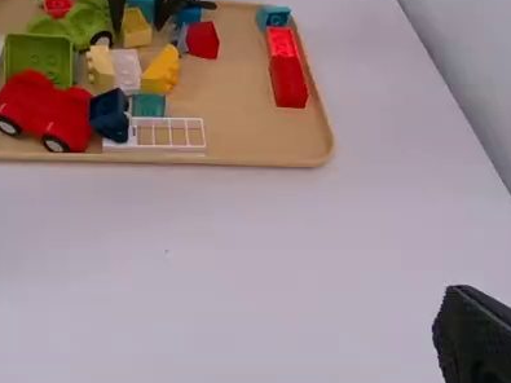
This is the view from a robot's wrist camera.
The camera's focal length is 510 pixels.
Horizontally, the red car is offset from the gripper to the left.
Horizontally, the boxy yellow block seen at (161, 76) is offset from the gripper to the left.
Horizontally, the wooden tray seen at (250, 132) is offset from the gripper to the right.
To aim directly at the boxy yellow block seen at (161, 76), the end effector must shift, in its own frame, down.
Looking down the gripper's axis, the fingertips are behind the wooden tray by 0.396 m.
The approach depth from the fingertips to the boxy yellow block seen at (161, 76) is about 0.417 m.
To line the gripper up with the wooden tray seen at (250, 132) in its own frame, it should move 0.053 m right and 0.154 m down.
